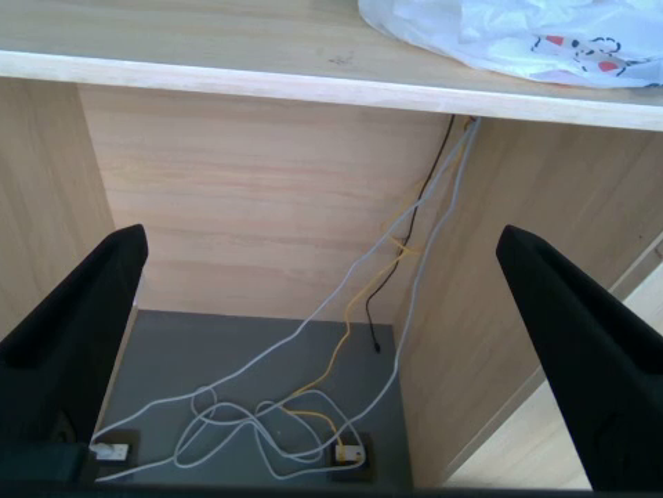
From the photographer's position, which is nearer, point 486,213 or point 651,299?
point 651,299

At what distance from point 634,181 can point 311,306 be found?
34.84 inches

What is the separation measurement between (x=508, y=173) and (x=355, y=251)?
44.8 centimetres

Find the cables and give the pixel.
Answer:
(264, 414)

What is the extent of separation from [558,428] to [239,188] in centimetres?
73.7

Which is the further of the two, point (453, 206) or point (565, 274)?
point (453, 206)

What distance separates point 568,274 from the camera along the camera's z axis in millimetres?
114

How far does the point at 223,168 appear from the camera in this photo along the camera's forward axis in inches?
37.87

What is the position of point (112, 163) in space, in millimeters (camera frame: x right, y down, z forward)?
(-464, -180, 942)

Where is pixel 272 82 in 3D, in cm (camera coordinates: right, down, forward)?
(-3.5, -9.8, 27.0)

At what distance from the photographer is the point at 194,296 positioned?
4.113ft

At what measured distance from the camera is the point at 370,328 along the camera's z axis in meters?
1.331

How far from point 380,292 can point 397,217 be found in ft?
0.840

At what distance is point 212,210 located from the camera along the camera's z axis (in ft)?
3.421

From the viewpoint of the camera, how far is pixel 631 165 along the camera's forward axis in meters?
0.532

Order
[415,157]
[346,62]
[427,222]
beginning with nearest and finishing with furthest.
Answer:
[346,62], [415,157], [427,222]

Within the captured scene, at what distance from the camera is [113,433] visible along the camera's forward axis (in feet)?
3.488

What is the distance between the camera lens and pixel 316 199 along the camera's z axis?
3.381 feet
